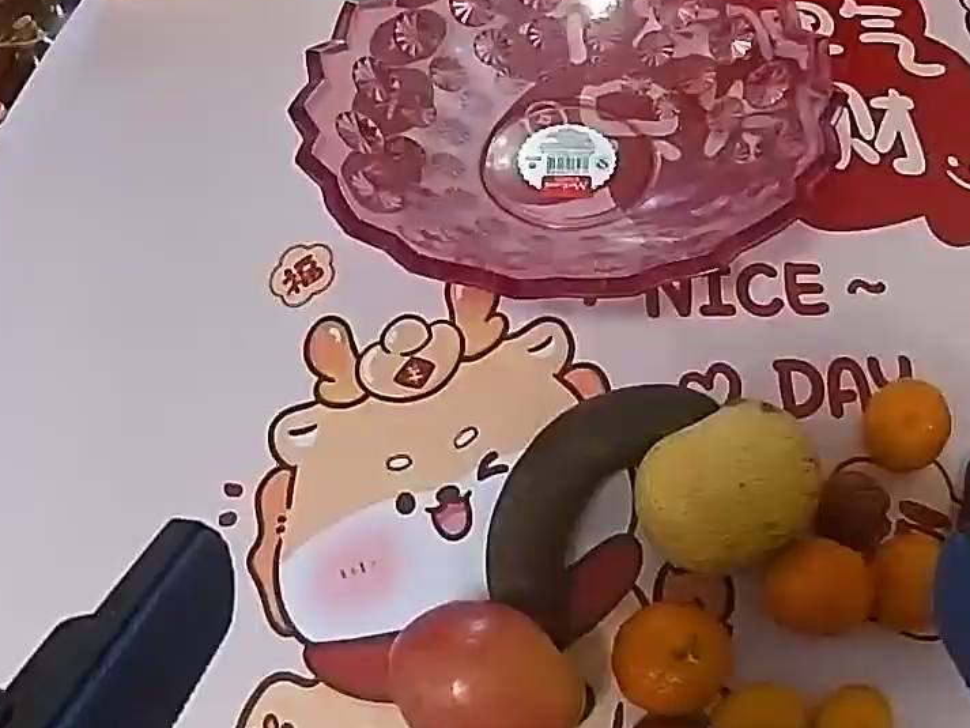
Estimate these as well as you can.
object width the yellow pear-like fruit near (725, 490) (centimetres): 7
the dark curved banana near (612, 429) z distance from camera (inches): 14
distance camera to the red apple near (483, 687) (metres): 0.25
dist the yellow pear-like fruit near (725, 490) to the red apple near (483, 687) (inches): 4
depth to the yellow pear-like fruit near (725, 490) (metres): 0.29
